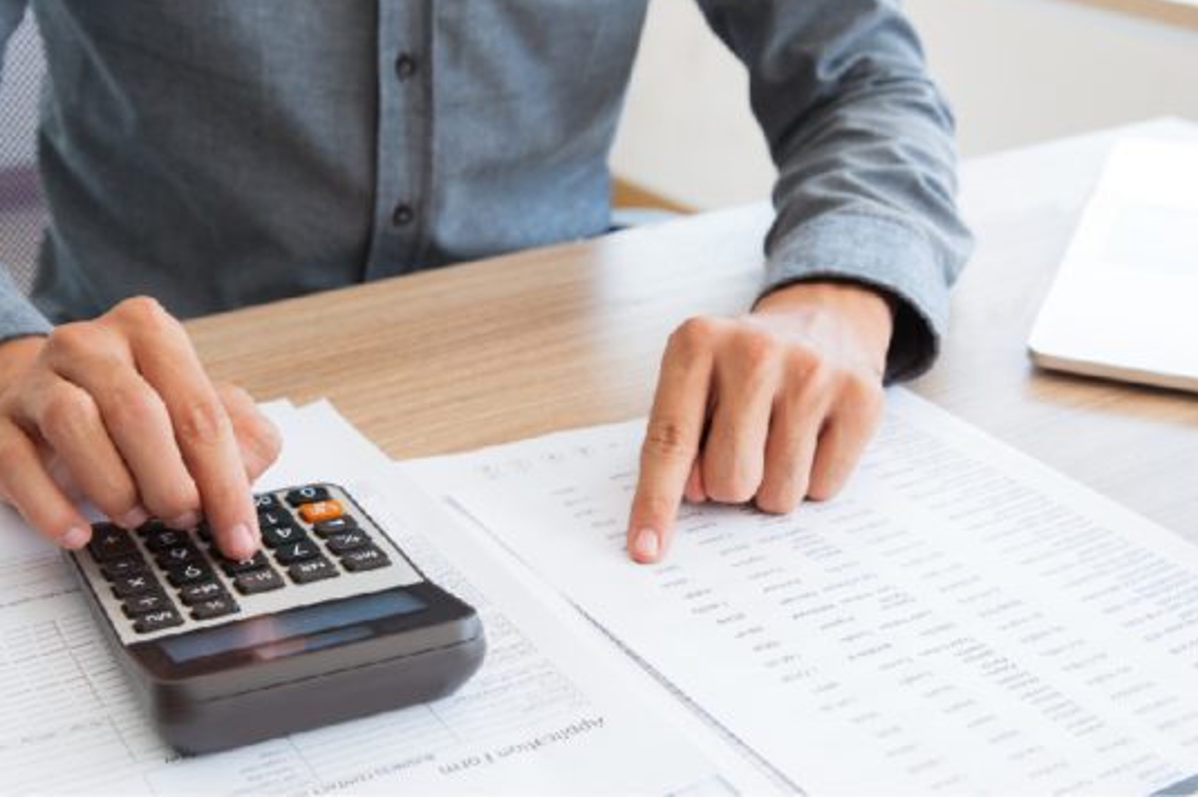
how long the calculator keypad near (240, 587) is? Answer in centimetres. 9.2 cm
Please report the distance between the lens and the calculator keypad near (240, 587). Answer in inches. 28.7 in
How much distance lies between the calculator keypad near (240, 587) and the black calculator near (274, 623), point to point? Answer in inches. 1.0 in
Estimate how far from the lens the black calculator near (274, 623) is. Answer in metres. 0.709 m
